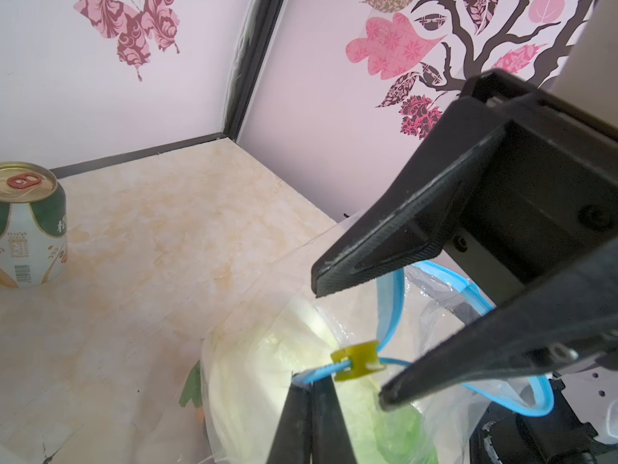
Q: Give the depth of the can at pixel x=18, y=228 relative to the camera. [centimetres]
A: Looking through the camera, the can at pixel x=18, y=228 is about 25.8 centimetres away.
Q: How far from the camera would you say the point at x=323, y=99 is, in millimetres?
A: The estimated depth of the point at x=323, y=99 from the camera is 666 millimetres.
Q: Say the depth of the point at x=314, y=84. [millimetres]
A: In camera coordinates, the point at x=314, y=84 has a depth of 662 millimetres.
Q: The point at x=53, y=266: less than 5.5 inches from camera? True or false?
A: false
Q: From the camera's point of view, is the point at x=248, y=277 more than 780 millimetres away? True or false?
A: false
